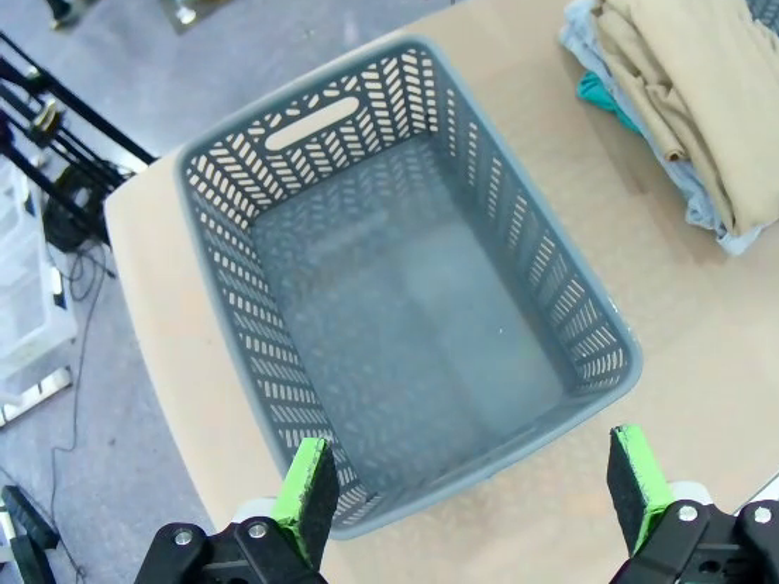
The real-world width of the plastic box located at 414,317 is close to 22.1 cm.
